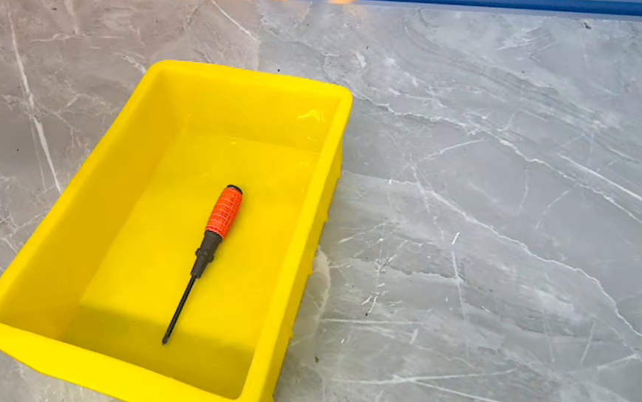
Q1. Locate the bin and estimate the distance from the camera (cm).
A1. <107, 377>, 26.7 centimetres

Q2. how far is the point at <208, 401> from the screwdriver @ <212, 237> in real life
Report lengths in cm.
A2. 14.6 centimetres

